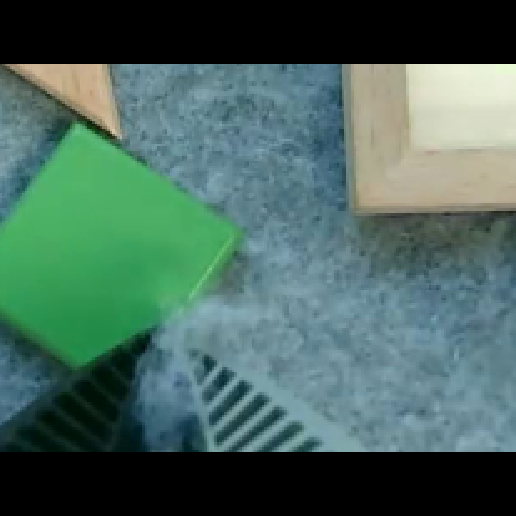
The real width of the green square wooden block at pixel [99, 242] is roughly 33 millimetres.
